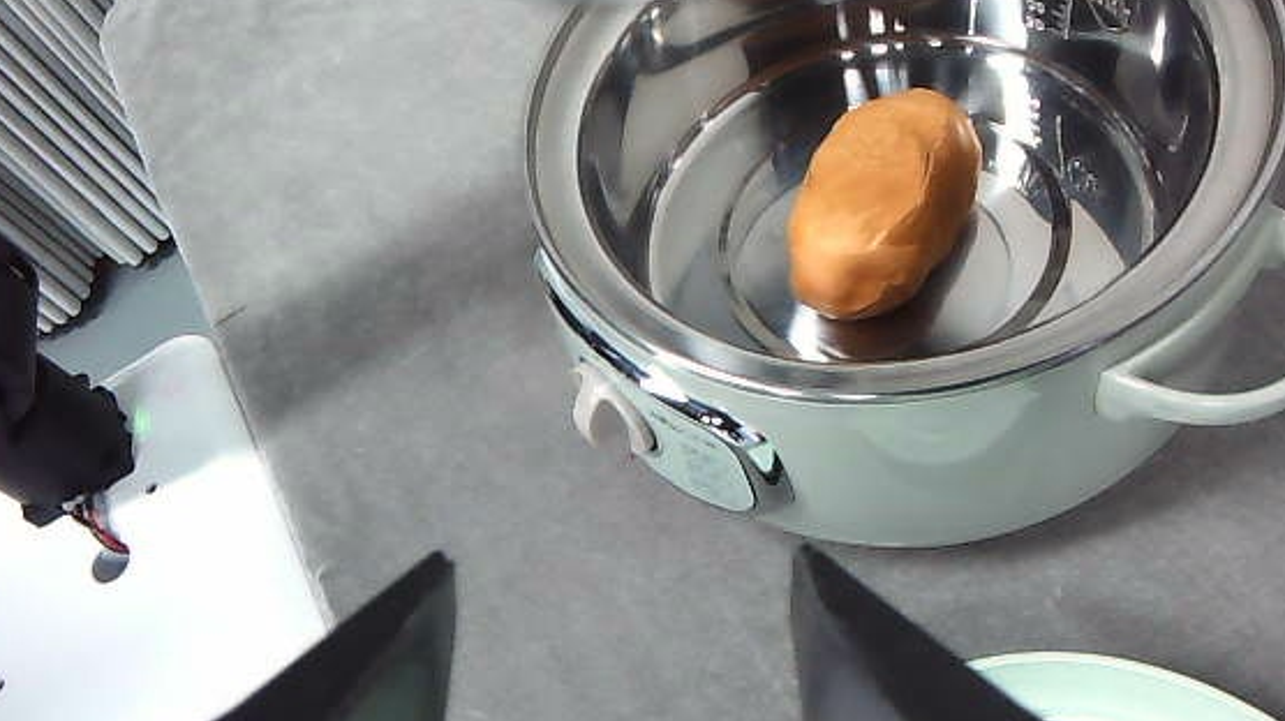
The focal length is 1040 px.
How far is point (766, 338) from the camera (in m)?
0.409
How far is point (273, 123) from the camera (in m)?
0.619
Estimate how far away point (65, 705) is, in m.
0.458
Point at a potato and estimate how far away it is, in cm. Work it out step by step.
Pixel: (888, 188)
Edge pixels: (826, 315), (936, 94)
Size in pixels = sqrt((936 - 826)**2 + (315 - 94)**2) = 247 px
Actual size ~ 8.8 cm
Distance from the camera = focal length * actual size / size in pixels = 1040 * 8.8 / 247 = 37.1 cm
